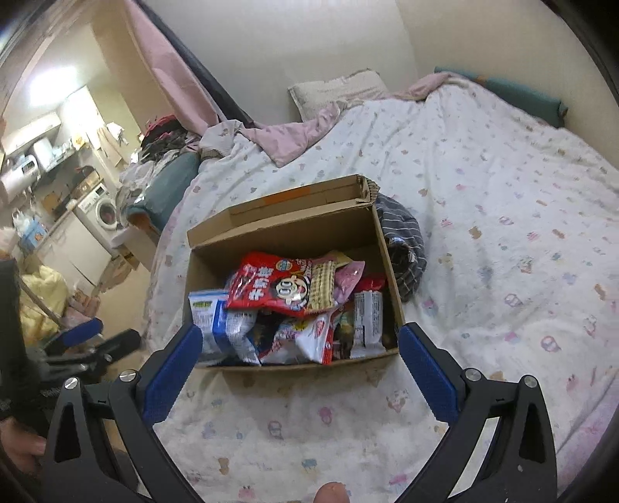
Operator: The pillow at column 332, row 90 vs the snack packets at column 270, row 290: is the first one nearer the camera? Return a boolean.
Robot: false
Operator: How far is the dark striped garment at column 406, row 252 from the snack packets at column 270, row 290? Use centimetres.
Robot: 19.7
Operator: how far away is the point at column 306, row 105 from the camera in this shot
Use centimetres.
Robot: 125.2
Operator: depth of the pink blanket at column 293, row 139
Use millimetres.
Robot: 832
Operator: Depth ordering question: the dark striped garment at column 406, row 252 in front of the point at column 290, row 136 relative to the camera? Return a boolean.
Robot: true
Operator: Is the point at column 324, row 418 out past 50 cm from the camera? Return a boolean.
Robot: false
